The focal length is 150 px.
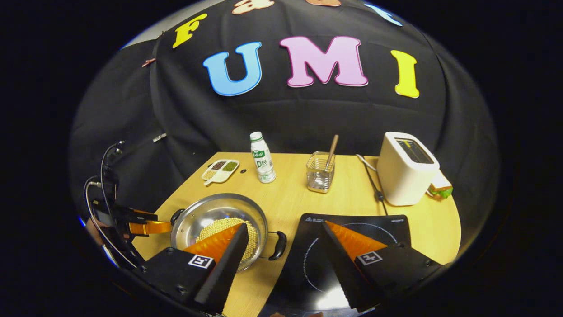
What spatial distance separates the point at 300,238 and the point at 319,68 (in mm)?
716

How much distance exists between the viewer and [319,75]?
0.542 metres

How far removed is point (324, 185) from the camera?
0.428 meters

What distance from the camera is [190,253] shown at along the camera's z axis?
6.5 cm

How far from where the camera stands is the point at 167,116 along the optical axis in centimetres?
67.8

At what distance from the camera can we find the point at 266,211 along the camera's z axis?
414 millimetres

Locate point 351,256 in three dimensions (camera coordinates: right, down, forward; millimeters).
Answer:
(49, 76, 70)

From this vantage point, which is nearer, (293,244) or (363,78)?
(293,244)

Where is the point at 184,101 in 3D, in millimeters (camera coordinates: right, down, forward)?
(-565, -381, 643)

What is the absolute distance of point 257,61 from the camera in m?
0.545

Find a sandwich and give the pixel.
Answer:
(442, 187)

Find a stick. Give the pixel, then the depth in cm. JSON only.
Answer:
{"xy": [333, 148], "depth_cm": 46.1}

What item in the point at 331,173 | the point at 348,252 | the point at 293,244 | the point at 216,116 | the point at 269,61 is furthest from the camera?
the point at 216,116

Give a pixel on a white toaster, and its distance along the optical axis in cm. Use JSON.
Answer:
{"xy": [407, 169], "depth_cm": 24.8}

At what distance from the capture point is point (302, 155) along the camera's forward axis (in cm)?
69.1

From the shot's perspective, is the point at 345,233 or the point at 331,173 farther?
the point at 331,173

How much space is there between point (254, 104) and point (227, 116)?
17.0 cm

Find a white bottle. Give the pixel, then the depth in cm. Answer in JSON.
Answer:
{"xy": [262, 158], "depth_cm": 48.3}

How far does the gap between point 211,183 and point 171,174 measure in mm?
651

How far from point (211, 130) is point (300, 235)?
76.5 centimetres

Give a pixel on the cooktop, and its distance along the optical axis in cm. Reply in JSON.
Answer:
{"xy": [304, 253], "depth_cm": 24.1}

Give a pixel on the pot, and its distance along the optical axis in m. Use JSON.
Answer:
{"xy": [195, 215], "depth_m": 0.343}

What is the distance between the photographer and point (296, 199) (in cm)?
44.8
